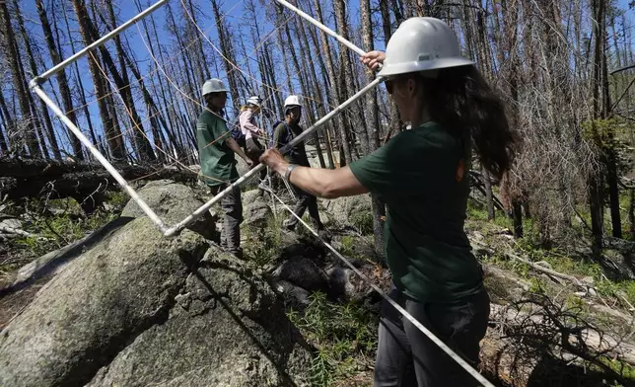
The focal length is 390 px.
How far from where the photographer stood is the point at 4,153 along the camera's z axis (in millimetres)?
6082

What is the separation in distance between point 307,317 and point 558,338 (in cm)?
210

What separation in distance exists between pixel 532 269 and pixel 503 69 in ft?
11.6

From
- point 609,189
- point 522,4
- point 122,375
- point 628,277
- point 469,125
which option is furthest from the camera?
point 609,189

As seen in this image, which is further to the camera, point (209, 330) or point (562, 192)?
point (562, 192)

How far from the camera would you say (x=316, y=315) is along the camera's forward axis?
3.79 metres

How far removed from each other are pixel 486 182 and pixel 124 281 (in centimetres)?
976

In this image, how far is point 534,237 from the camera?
27.3 ft

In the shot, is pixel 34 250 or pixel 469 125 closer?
pixel 469 125

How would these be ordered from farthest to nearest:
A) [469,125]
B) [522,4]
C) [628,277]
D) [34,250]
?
[628,277] → [522,4] → [34,250] → [469,125]

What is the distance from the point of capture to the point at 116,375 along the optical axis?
250cm

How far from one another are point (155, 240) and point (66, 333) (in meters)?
0.76

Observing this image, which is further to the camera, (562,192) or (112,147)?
(112,147)

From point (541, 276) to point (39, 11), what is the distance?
19307mm

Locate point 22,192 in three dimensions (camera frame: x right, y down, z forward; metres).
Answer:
(-4.78, -0.02, 6.36)

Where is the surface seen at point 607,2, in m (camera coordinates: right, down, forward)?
(7.32, -4.81, 9.90)

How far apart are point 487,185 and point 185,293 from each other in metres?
9.59

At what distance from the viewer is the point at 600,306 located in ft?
17.6

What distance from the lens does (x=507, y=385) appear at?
9.31ft

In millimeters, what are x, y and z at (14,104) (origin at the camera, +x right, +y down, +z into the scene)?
(-18918, -5568, 24500)

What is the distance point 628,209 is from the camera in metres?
11.8

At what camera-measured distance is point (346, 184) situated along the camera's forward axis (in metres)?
1.57

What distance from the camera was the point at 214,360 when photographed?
2633 millimetres
